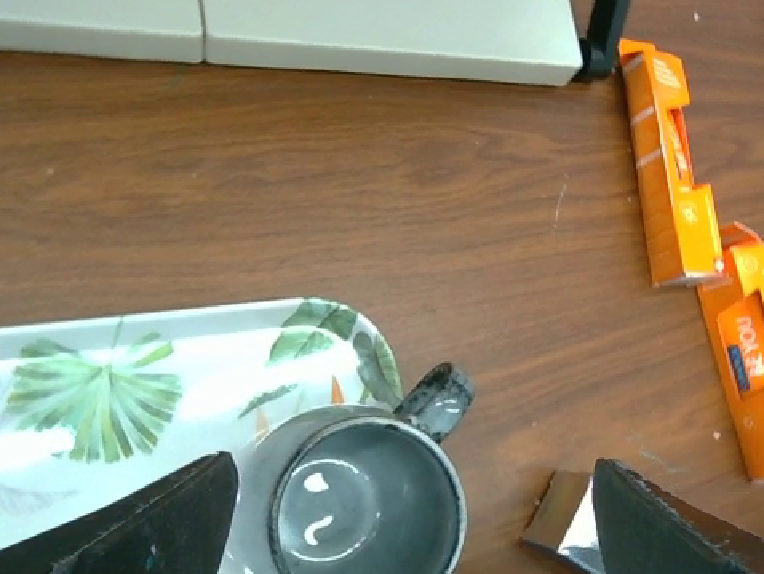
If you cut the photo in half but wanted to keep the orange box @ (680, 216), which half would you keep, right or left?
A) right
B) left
A)
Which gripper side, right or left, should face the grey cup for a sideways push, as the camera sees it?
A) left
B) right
A)
